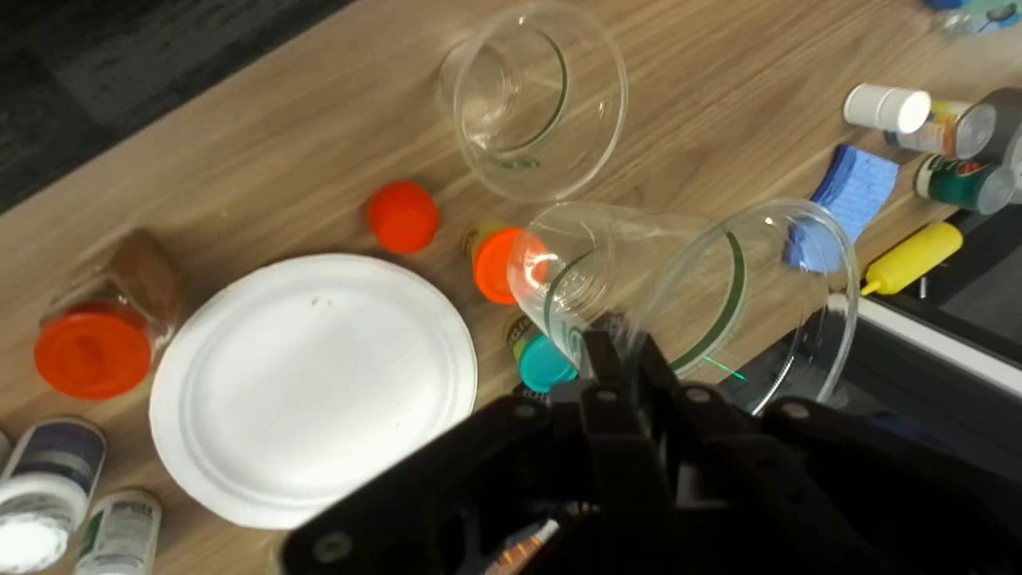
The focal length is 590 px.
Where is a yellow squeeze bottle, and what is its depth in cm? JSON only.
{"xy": [915, 258], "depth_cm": 59.8}
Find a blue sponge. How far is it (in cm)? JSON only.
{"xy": [855, 188], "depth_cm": 52.3}
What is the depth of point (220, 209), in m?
0.356
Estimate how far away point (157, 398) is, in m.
0.362
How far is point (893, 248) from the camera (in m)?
0.615
